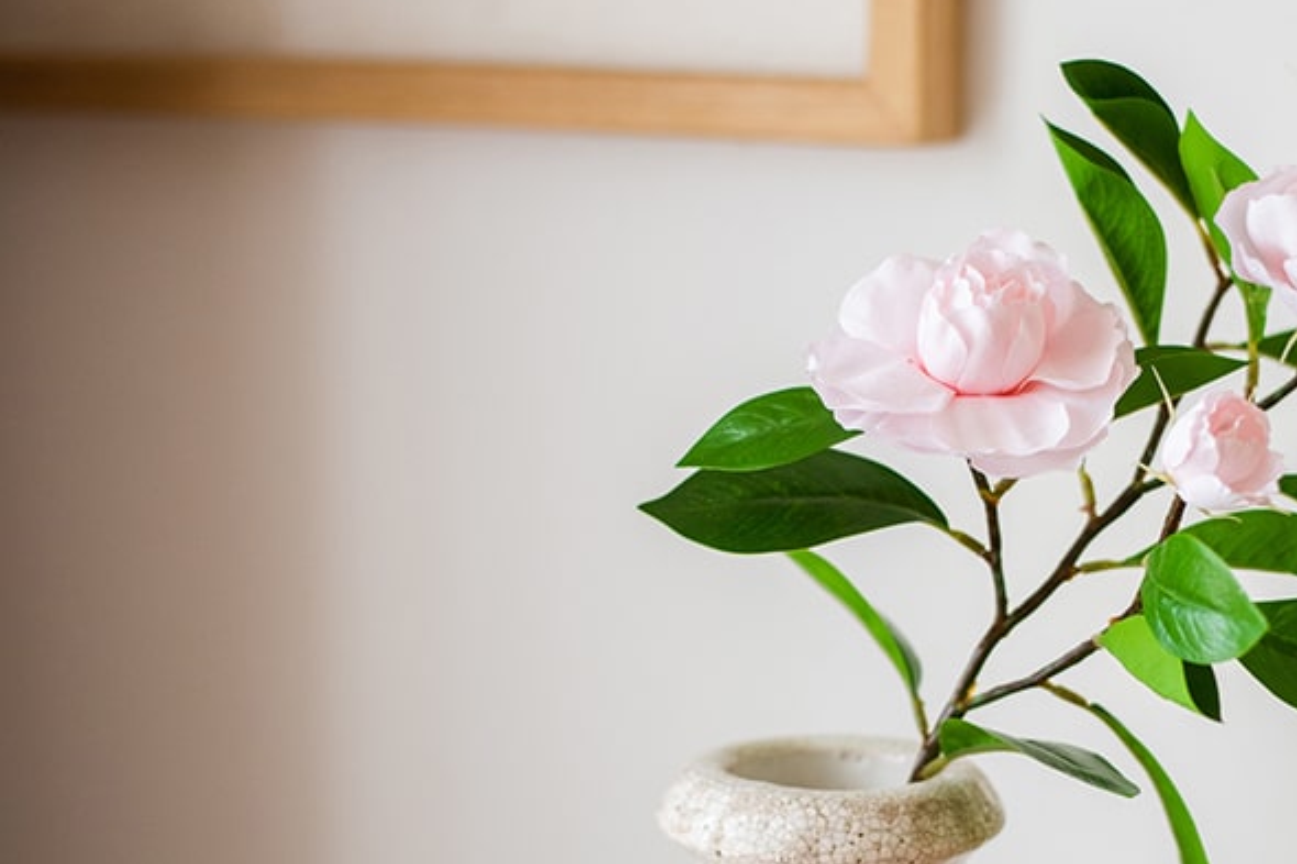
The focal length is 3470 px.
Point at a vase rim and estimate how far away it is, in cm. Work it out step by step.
Position in the image: (823, 796)
Edges: (664, 801), (999, 801)
Apparent span = 999 - 664 = 335 px
Actual span: about 9.2 cm
Distance from the camera = focal length * actual span / apparent span = 3470 * 9.2 / 335 = 95.3 cm
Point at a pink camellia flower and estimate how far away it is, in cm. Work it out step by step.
Position in the image: (979, 359)
Edges: (812, 350), (1133, 368)
Apparent span = sqrt((1133 - 812)^2 + (368 - 350)^2) = 322 px
Actual span: about 7.9 cm
Distance from the camera = focal length * actual span / apparent span = 3470 * 7.9 / 322 = 85.1 cm
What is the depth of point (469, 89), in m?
1.169
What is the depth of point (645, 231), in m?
1.176
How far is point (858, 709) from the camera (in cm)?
118.6
